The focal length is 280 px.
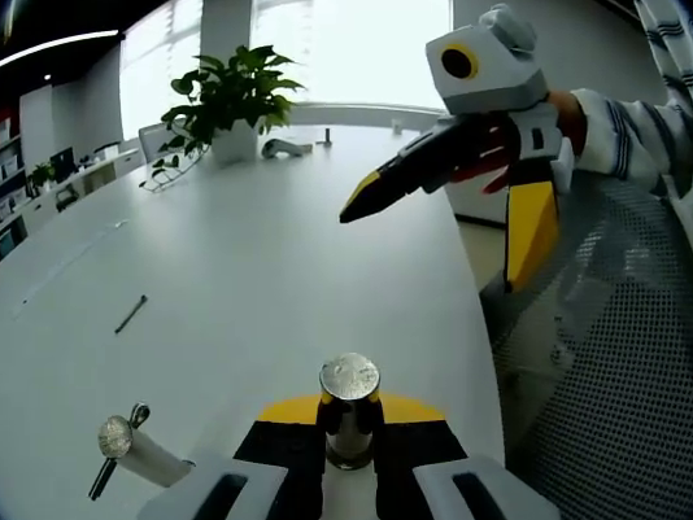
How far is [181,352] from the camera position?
0.562ft

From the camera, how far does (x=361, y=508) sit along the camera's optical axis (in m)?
0.093

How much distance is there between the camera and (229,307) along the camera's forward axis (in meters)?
0.216

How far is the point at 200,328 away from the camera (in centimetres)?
19.3

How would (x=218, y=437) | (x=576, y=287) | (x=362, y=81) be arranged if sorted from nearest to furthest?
1. (x=218, y=437)
2. (x=576, y=287)
3. (x=362, y=81)

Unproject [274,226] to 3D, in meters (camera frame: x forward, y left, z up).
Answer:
(0.347, 0.093, 0.044)

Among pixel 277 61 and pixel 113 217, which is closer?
pixel 113 217

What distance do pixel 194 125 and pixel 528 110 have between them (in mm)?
776

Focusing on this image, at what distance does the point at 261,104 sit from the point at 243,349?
0.694 meters

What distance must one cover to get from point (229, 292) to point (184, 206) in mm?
295

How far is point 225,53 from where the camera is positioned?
1912 millimetres

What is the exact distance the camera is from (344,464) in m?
0.111

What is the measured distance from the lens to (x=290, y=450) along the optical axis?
0.217 feet

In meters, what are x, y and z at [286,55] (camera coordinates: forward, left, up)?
(1.915, 0.531, 1.847)

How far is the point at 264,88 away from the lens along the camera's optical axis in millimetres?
619

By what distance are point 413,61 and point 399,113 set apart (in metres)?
0.497

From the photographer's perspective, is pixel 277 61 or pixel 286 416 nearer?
pixel 286 416
